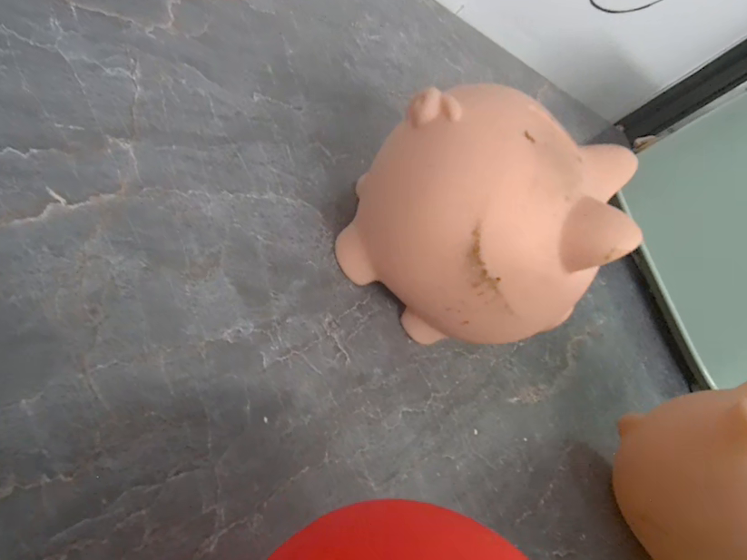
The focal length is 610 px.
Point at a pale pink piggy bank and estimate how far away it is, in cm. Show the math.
Location: (487, 230)
Endpoints: (413, 339), (558, 123)
Size in pixels = √((558 − 413)² + (339 − 123)²) = 260 px
True size ≈ 11.3 cm
Depth = focal length × true size ÷ size in pixels = 610 × 11.3 ÷ 260 = 26.5 cm
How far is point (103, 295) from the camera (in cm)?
21.0
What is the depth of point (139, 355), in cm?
21.0
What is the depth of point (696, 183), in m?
0.517
